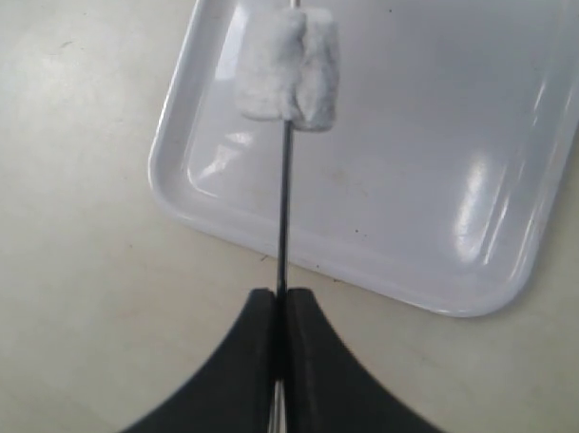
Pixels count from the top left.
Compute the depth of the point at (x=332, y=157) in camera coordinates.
23.9 centimetres.

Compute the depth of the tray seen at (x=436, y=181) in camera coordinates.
22.7 centimetres.

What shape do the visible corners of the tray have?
The tray's visible corners are smoothly rounded.

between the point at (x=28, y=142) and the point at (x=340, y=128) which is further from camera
The point at (x=28, y=142).

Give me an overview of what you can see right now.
A pale, shiny tray sits on a beige surface and runs out of the frame. A rod with a soft-looking white piece near its far end reaches across the view over the tray's edge. Dark gripper parts are visible at the bottom, around the near part of the rod.

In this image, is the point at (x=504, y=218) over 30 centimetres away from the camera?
Nope.

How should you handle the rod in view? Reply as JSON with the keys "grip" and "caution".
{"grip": "Hold the bare shaft between the jaws, away from the soft-looking white piece.", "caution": "Move slowly and avoid bumping the rod against nearby surfaces."}

